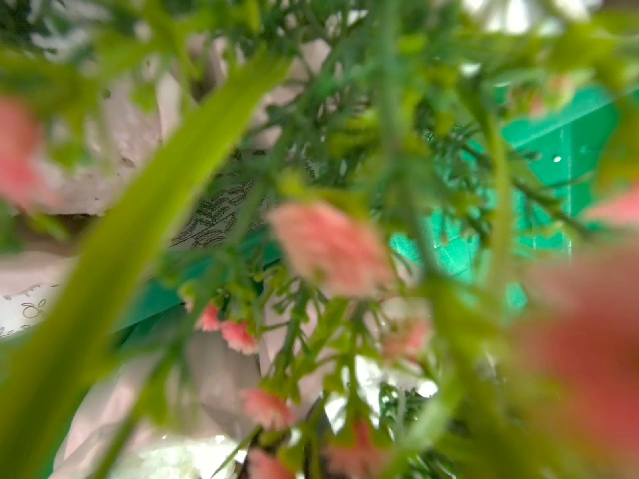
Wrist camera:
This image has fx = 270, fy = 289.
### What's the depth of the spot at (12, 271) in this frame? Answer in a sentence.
In camera coordinates, the spot at (12, 271) has a depth of 12.2 cm.

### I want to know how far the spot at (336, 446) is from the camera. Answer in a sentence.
The distance from the camera to the spot at (336, 446) is 10.5 cm.

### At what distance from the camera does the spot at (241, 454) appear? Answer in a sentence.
In this image, the depth of the spot at (241, 454) is roughly 13.0 cm.

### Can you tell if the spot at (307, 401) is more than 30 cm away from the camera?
No

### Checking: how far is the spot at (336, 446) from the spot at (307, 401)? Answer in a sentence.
The spot at (336, 446) and the spot at (307, 401) sit about 2.3 cm from each other.

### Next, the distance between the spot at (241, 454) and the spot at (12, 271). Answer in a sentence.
Taking depth into account, the spot at (241, 454) and the spot at (12, 271) are 14.5 cm apart.

